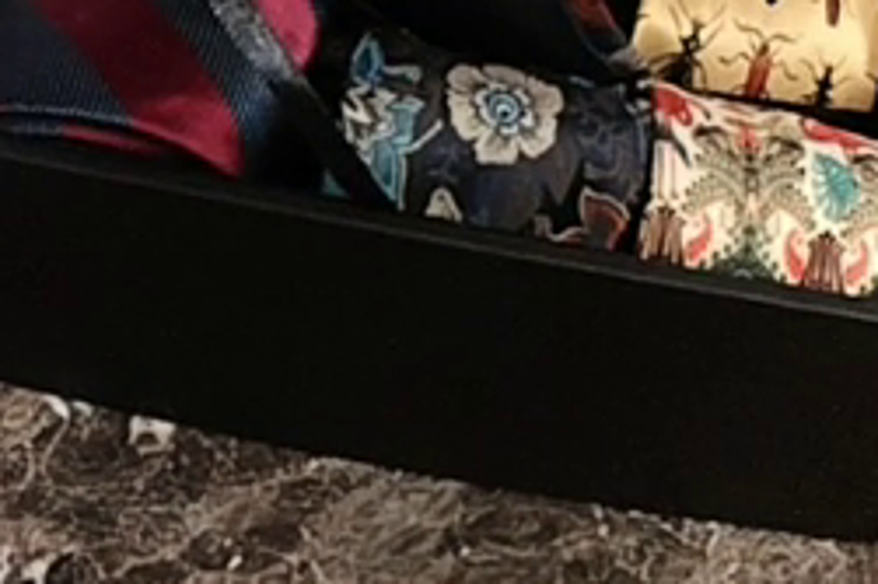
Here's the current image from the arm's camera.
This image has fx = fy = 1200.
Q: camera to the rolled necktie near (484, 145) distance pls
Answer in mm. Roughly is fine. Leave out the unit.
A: 238
